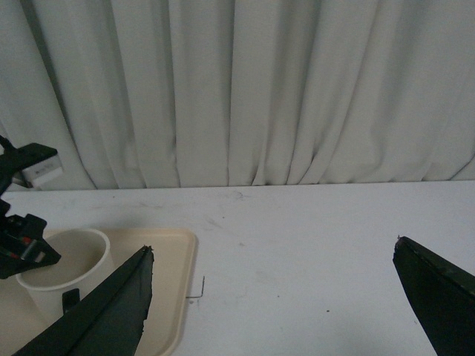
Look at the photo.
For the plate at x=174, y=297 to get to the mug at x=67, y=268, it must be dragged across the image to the left.
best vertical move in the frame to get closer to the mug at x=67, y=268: down
